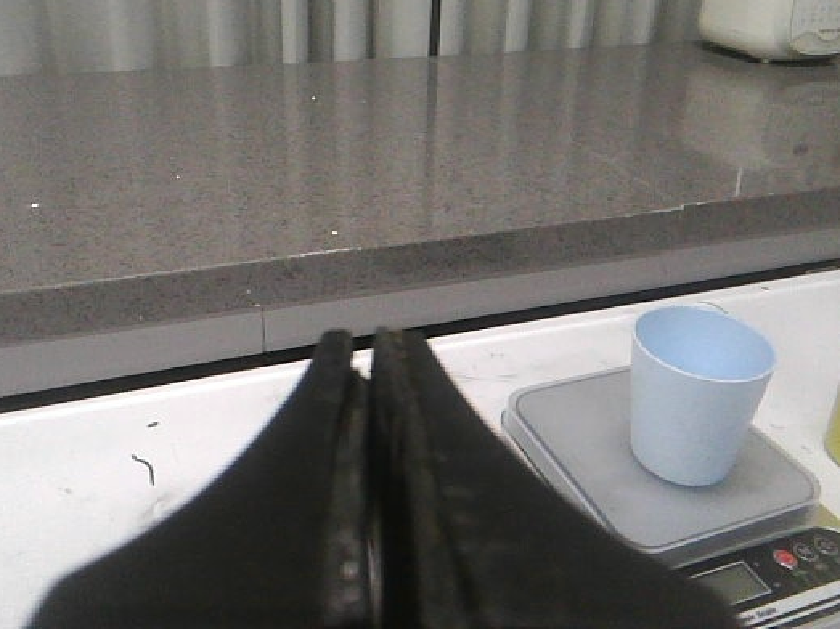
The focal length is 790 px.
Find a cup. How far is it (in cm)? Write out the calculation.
Pixel: (694, 437)
Edge pixels: (660, 477), (716, 311)
Apparent size = sqrt((716 - 660)^2 + (477 - 311)^2) = 175 px
True size: about 10.3 cm
Depth = focal length * true size / apparent size = 790 * 10.3 / 175 = 46.5 cm
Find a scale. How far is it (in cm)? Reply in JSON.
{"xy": [755, 536], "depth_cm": 44.0}
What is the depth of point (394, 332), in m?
0.123
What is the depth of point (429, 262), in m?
0.633
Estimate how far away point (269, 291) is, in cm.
60.0
